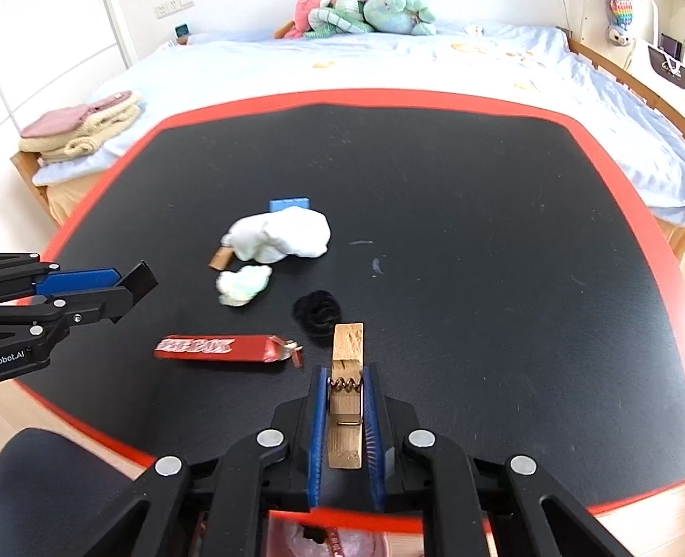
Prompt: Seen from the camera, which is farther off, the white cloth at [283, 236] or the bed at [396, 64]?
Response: The bed is more distant.

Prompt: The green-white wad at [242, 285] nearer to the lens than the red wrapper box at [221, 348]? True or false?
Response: False

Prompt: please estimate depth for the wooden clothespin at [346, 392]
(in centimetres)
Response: Its depth is about 12 cm.

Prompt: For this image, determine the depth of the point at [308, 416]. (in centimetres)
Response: Estimated at 9 cm.

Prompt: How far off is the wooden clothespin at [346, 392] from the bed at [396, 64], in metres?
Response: Roughly 0.87 m.

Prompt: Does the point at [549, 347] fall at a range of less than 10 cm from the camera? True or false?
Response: False

